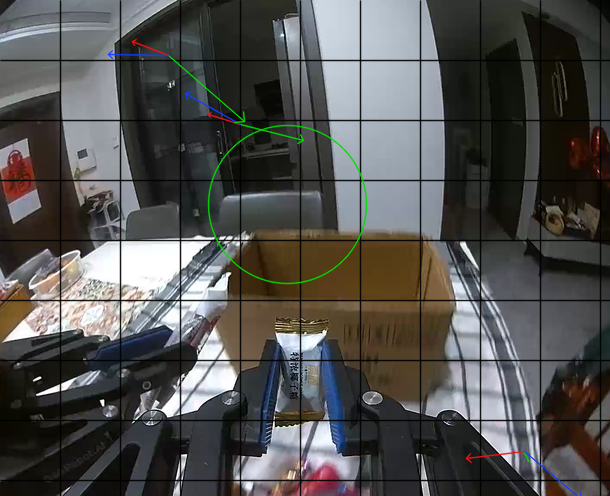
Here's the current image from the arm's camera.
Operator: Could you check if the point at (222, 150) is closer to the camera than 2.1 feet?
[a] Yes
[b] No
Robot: b
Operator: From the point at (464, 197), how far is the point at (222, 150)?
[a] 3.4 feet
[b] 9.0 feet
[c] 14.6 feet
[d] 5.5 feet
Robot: b
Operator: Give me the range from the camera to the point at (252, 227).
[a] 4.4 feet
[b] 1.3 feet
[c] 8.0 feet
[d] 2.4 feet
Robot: d
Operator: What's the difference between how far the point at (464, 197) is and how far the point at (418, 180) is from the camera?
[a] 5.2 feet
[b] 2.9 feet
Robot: a
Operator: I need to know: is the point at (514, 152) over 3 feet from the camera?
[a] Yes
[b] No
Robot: a
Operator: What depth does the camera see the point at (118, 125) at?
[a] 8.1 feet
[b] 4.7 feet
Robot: b
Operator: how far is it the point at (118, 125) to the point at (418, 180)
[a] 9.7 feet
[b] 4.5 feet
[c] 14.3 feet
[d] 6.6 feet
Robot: d
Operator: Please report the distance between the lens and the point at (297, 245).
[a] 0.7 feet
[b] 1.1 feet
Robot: b
